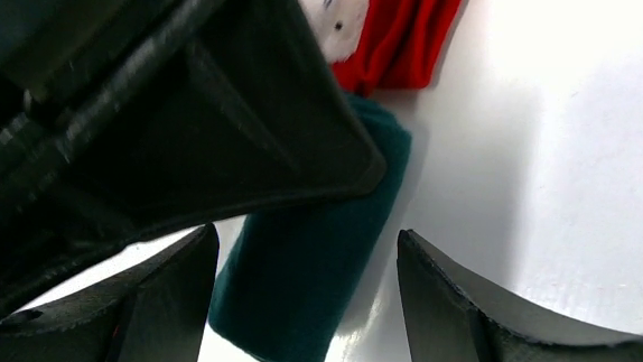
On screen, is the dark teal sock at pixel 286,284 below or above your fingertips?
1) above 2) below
2
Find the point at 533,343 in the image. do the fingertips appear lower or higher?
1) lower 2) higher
2
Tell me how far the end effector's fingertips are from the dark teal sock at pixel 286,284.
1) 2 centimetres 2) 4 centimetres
1
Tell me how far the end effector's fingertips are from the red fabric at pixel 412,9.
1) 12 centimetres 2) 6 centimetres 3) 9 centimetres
3
